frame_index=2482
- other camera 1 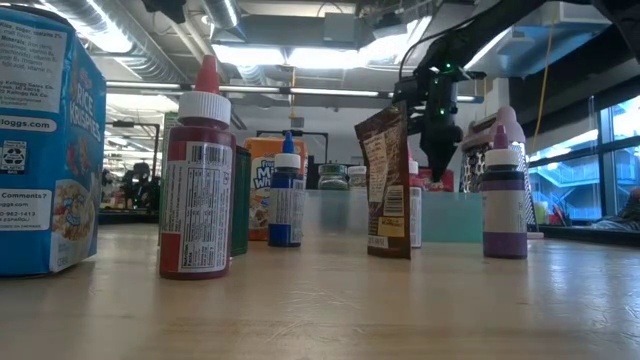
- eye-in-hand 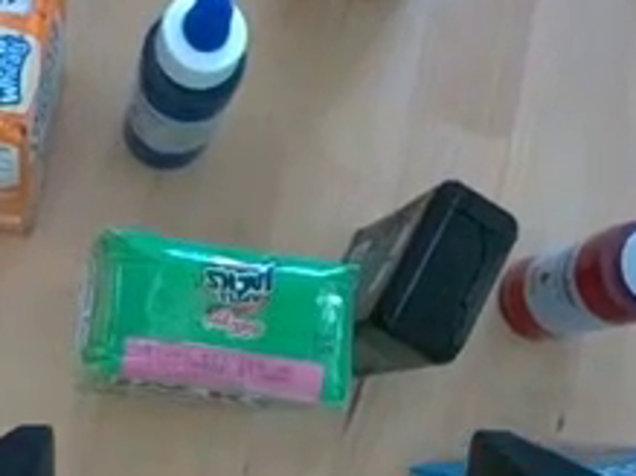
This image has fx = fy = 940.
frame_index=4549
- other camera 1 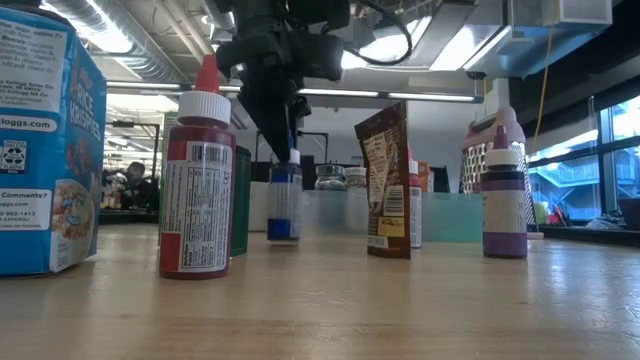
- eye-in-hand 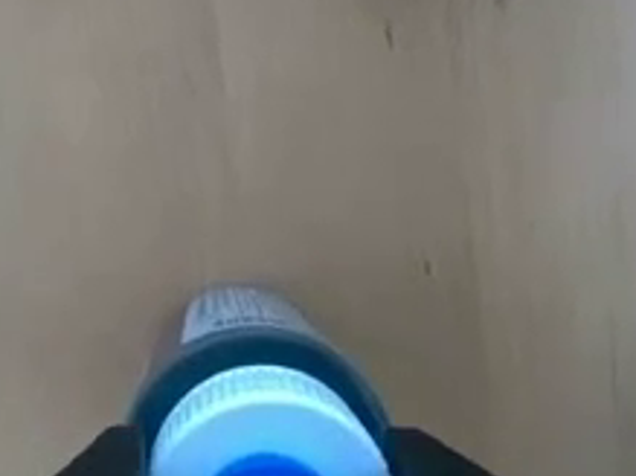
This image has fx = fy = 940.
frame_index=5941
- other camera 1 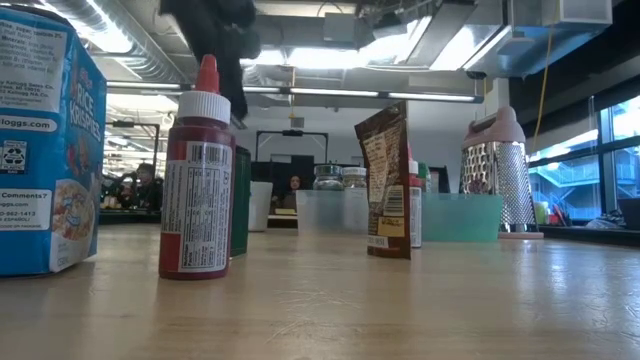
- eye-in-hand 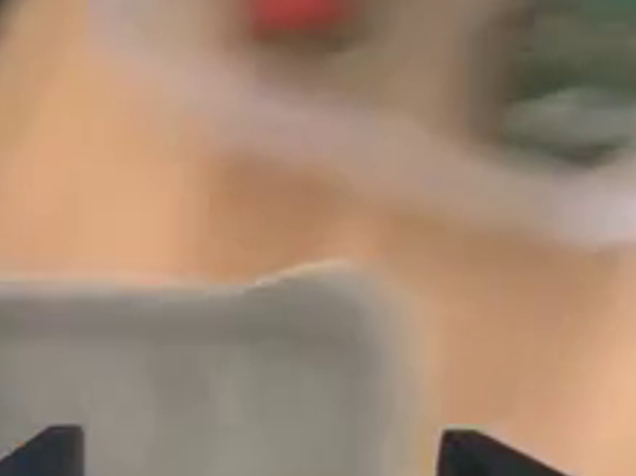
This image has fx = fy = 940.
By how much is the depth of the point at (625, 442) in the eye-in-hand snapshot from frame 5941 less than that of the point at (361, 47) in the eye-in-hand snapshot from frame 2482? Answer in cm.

11.2 cm

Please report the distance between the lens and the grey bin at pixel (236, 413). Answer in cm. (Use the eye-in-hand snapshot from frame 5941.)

29.8 cm

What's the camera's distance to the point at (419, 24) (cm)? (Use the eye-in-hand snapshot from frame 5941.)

34.1 cm

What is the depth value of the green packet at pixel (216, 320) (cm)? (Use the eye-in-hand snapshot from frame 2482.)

24.5 cm

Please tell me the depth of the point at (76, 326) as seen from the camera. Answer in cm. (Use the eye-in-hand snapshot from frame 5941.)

29.9 cm

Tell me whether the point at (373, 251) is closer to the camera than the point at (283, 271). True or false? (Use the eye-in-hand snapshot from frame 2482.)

False

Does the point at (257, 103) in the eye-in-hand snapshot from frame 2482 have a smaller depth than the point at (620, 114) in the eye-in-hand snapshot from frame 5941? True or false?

False

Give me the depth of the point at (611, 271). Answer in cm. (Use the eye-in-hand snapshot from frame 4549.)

20.6 cm

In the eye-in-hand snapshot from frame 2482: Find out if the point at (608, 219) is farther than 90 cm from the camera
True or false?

False

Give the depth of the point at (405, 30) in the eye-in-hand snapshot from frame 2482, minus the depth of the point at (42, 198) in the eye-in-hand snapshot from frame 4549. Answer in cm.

23.5 cm

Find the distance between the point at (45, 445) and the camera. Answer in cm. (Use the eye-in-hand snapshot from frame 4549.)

19.0 cm

